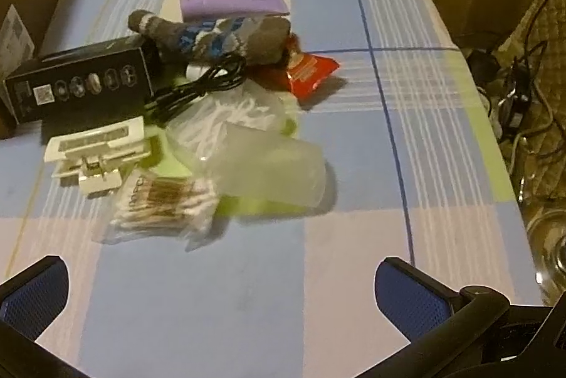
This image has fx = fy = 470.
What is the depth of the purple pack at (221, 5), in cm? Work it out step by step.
Actual size ≈ 11.0 cm
Edge pixels: (180, 9), (283, 1)
Size in the image = √((283 - 180)² + (9 - 1)²) = 103 px
Distance from the camera = focal length · actual size / size in the image = 470 · 11.0 / 103 = 50.2 cm
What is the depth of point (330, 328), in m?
0.274
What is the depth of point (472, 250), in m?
0.289
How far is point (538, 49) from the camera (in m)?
0.772
